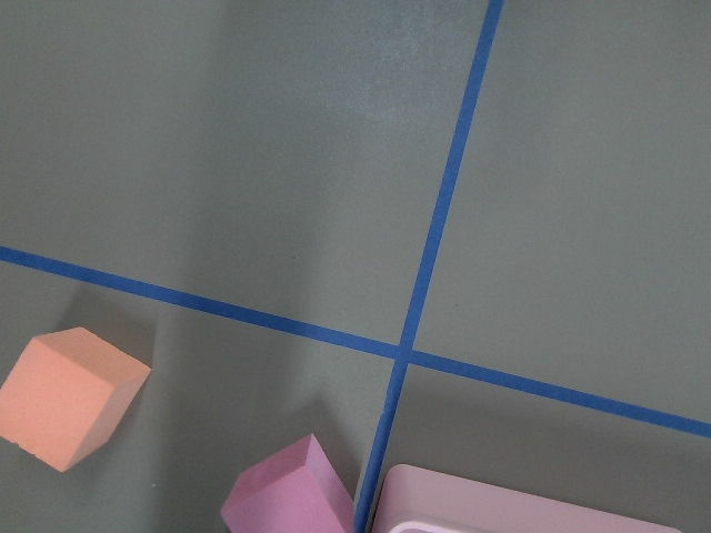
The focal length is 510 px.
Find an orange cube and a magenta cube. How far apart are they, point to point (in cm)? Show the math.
Orange cube: at (69, 394), depth ≈ 31.0 cm
Magenta cube: at (290, 489), depth ≈ 31.1 cm
Offset in the image plane ≈ 14.6 cm
Depth offset = 31.1 − 31.0 = 0.1 cm
Straight-line distance = √(offset in the image plane² + depth offset²) = √(14.6² + 0.1²) = 14.6 cm
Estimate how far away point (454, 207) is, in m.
0.37
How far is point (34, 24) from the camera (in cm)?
36.2
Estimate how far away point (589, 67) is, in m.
0.37
